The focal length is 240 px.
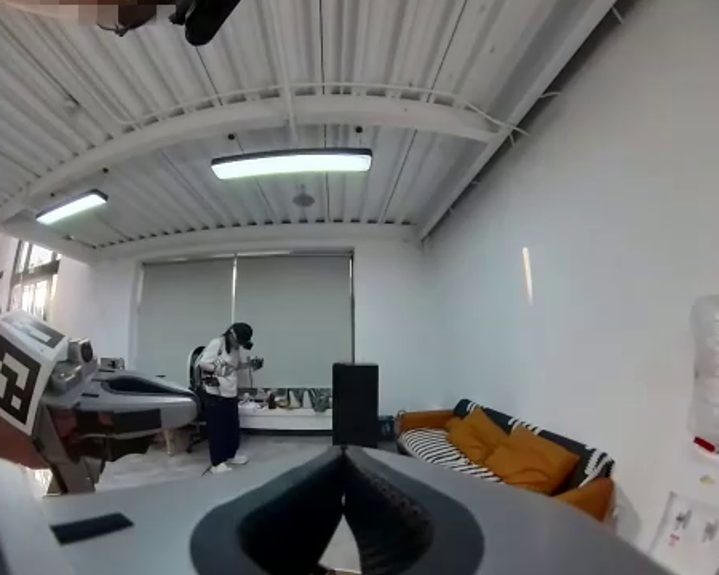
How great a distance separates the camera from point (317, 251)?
11.944ft

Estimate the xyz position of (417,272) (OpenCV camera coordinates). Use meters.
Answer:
(0.867, -0.235, 3.590)

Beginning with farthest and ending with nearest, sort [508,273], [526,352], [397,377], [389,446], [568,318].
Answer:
[397,377], [389,446], [508,273], [526,352], [568,318]

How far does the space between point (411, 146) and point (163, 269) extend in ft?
13.509

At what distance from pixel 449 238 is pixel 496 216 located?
37.44 inches

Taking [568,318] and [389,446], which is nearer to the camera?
[568,318]

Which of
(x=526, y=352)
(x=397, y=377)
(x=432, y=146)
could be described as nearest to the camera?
(x=526, y=352)

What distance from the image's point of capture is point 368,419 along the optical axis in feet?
6.315

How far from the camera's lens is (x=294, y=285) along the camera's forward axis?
140.64 inches

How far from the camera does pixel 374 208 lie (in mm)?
3202

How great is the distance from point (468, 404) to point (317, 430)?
2.066m

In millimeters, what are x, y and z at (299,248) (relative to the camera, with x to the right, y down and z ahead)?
(-882, -596, 3549)

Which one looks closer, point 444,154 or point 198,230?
point 444,154

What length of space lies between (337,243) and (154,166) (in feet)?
8.108

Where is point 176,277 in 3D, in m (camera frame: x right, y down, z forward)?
(-3.016, -0.272, 3.426)

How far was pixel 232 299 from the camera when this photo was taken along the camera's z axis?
3.419 meters

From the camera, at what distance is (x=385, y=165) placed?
7.790 feet

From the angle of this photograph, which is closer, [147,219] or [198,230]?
[147,219]

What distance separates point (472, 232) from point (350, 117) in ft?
5.284

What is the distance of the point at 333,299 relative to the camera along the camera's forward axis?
3.571 meters

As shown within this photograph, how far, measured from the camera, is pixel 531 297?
1565mm

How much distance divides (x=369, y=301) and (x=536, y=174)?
245.6 cm

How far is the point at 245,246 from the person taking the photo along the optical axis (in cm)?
346.6
